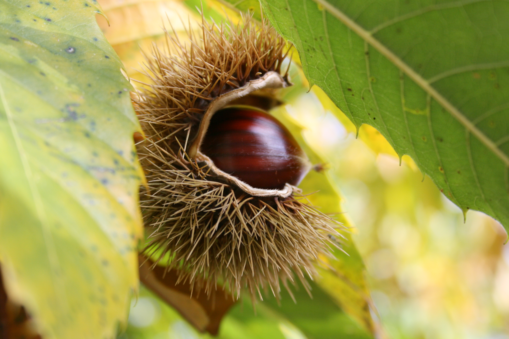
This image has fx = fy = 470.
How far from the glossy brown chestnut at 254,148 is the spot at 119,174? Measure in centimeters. About 4.7 centimeters apart.
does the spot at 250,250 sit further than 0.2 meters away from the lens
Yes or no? No
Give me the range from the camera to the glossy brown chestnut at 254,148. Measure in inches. The glossy brown chestnut at 254,148 sits about 4.8 inches away.
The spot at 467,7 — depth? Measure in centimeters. It's 9.6 centimeters away.
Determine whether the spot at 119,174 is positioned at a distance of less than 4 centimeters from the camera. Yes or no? No
